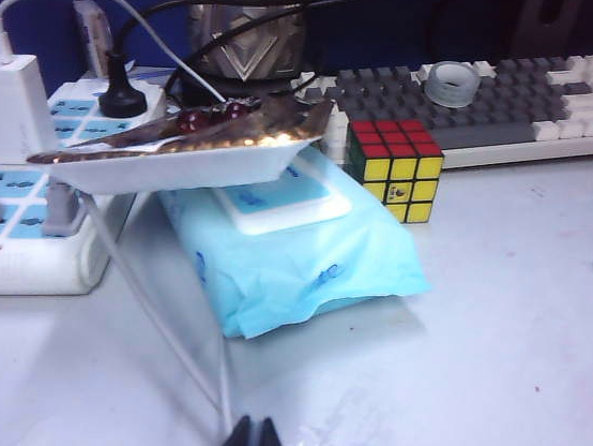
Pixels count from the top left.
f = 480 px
Of the power strip at x=16, y=216 and the white tray at x=183, y=157, the one farther from the camera is the power strip.
The estimated depth of the wipes at x=310, y=263 from the camera is 9.7in.
The straight-line distance between the power strip at x=16, y=216 and the white tray at x=183, y=157 is 6.0in.
Along the camera's viewing axis, the surface at x=527, y=100 is 17.0in out.
